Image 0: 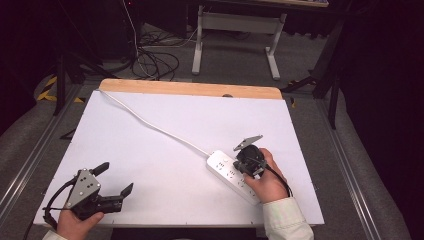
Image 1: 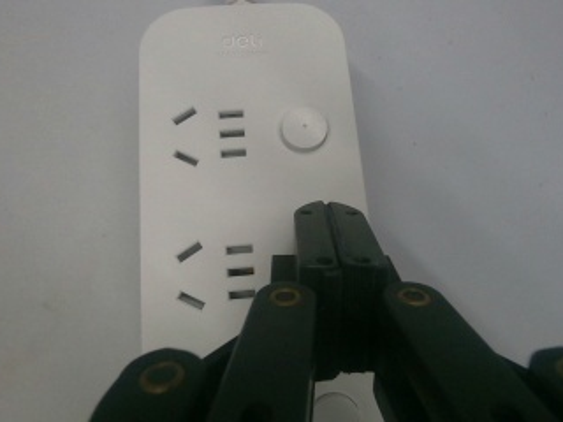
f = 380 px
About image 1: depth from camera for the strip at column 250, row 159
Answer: Close to 4.6 inches.
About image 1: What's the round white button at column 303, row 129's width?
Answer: 0.6 inches or so.
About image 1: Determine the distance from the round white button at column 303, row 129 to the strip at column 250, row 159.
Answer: About 0.7 inches.
